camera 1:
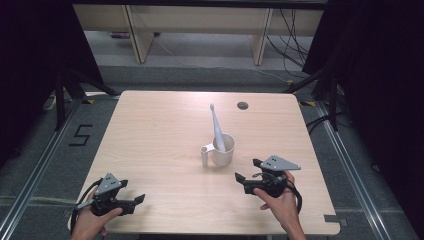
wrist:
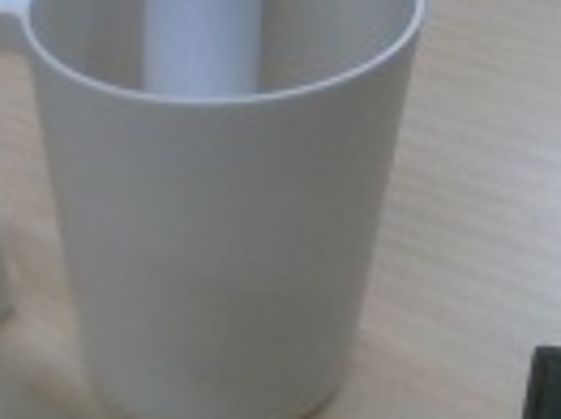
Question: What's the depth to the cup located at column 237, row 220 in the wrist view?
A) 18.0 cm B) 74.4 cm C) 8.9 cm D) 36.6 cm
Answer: A

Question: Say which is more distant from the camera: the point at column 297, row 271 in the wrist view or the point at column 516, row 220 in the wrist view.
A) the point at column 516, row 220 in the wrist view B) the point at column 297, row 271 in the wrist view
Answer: A

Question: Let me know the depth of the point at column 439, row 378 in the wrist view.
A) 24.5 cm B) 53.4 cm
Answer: A

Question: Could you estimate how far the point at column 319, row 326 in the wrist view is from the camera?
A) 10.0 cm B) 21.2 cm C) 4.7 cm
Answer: B

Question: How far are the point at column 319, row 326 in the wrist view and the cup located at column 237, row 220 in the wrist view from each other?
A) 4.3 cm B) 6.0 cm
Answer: A

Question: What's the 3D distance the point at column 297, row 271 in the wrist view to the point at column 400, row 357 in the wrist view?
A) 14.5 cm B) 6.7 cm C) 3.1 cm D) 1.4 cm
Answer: B

